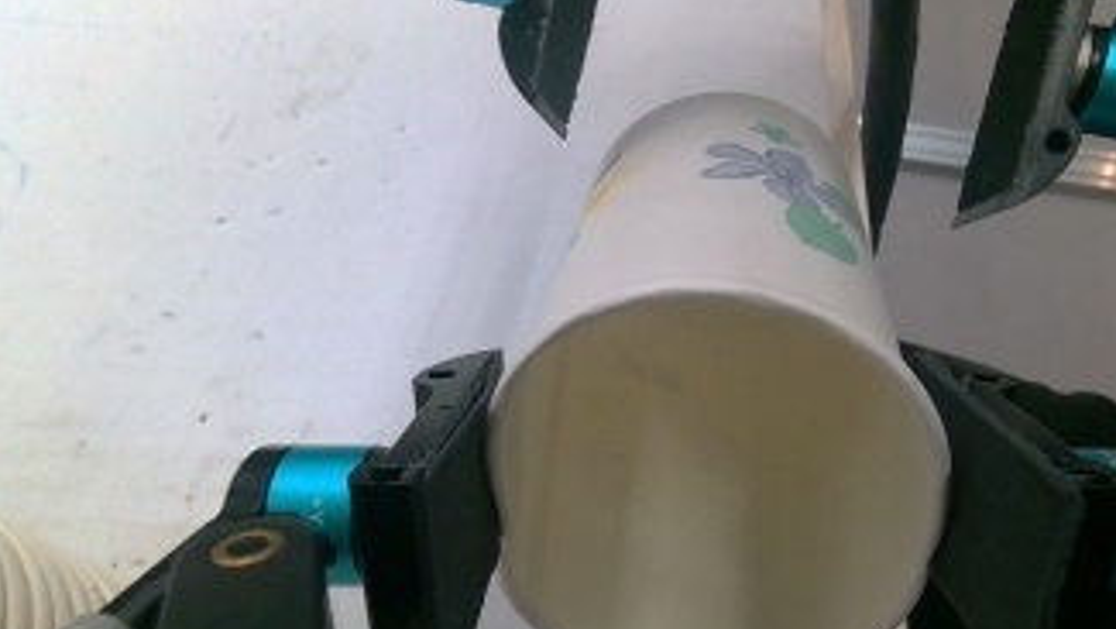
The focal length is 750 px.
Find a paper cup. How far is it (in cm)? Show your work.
Position in the image: (722, 445)
Endpoints: (503, 386), (918, 386)
Span in the image = 918 − 503 = 415 px
Physical span ≈ 4.3 cm
Distance from the camera = focal length × physical span / span in the image = 750 × 4.3 / 415 = 7.8 cm
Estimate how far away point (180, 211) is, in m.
0.27
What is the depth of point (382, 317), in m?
0.25
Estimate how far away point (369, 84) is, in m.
0.31
